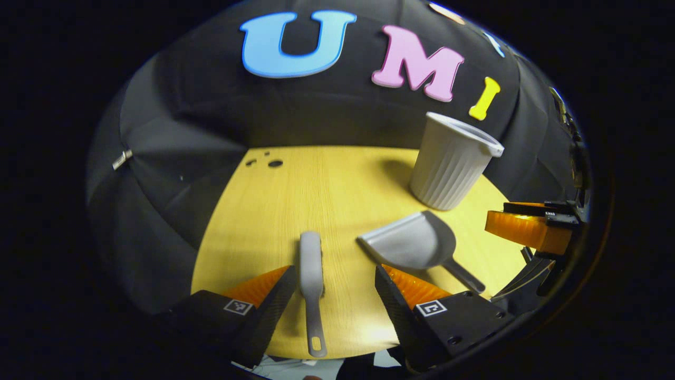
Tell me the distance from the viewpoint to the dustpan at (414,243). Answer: Estimated at 33.3 centimetres.
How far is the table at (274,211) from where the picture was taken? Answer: Close to 40.2 centimetres.
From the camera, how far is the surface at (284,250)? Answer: Close to 31.6 centimetres.
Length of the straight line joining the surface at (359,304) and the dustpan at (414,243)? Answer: ~19.1 centimetres
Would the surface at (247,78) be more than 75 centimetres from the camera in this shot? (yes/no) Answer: no
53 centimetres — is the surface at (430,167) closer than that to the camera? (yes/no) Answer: yes
